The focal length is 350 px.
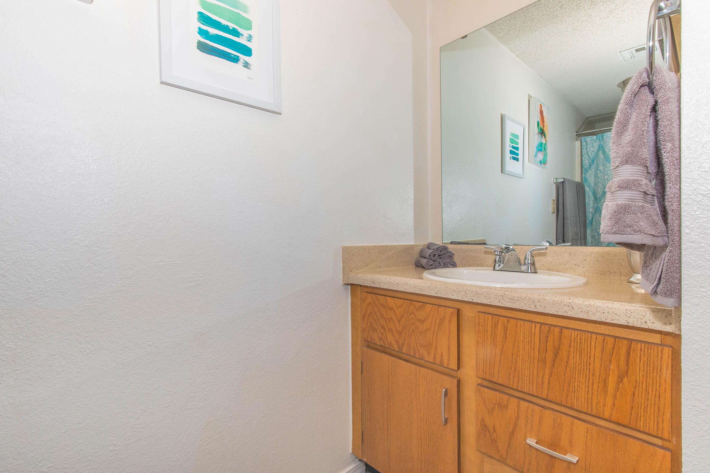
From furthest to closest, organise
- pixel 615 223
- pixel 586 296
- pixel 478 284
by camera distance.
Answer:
pixel 478 284
pixel 586 296
pixel 615 223

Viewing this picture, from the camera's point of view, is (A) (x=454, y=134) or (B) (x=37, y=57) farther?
(A) (x=454, y=134)

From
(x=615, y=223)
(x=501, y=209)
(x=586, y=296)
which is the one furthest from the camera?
(x=501, y=209)

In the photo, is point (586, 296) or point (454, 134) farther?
point (454, 134)

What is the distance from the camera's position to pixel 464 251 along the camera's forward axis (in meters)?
1.61

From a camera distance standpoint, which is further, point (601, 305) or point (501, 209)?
point (501, 209)

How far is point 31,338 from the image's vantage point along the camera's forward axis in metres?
0.77

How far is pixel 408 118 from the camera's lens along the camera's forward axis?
1.65 meters

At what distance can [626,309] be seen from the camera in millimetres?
719

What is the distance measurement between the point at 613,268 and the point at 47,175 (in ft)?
5.36

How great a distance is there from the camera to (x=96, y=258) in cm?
85

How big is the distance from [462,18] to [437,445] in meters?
1.76

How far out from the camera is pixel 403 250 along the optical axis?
1.58m

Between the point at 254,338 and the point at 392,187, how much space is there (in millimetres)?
845

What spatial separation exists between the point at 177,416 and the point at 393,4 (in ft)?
5.84

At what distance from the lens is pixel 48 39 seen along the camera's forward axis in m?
0.80

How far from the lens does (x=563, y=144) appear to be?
134 centimetres

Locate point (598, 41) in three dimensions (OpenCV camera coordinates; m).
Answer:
(0.87, -0.69, 1.26)

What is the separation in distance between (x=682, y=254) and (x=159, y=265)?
112 cm

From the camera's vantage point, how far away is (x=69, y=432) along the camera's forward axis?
814mm

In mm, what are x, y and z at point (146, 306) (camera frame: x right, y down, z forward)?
(-542, 181, 919)

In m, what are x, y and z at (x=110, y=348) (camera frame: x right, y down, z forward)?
(-0.60, 0.27, 0.86)

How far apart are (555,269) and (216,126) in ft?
4.24
